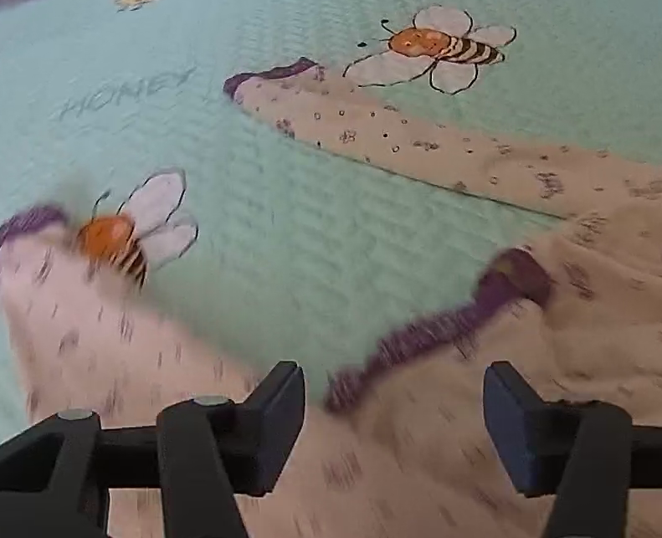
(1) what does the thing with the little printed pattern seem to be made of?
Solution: soft, thin fabric
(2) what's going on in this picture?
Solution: a two-fingered gripper is over a peach garment with purple trim, lying on a mint green quilted cover decorated with bees.
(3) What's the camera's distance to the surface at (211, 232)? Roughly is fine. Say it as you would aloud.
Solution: Thirty-seven centimetres
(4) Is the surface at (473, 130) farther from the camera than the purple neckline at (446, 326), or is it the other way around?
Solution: The surface at (473, 130)
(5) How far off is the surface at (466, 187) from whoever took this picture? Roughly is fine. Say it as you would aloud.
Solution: Thirty-six centimetres
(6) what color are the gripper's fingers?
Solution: they're black.
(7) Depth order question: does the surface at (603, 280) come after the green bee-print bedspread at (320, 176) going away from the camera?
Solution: No
